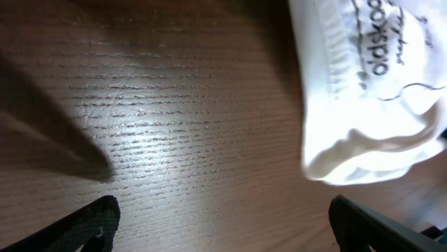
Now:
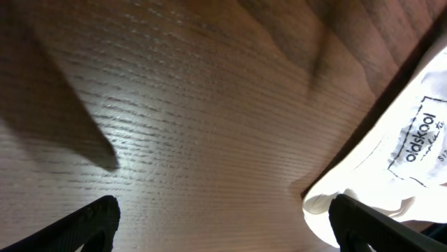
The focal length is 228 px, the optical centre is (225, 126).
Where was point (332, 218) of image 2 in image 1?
on the gripper
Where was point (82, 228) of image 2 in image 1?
on the gripper
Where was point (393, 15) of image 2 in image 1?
out of view
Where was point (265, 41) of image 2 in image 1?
out of view
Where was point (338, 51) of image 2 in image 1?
out of view
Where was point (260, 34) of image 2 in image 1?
out of view
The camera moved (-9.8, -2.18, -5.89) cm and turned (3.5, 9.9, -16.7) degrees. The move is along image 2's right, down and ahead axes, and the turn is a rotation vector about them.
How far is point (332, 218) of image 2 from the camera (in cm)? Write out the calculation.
In image 1: it moves with the camera, so can't triangulate
Depth by eye ≈ 9.6 cm
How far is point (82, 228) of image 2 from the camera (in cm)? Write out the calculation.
In image 1: it moves with the camera, so can't triangulate
Depth by eye ≈ 7.2 cm
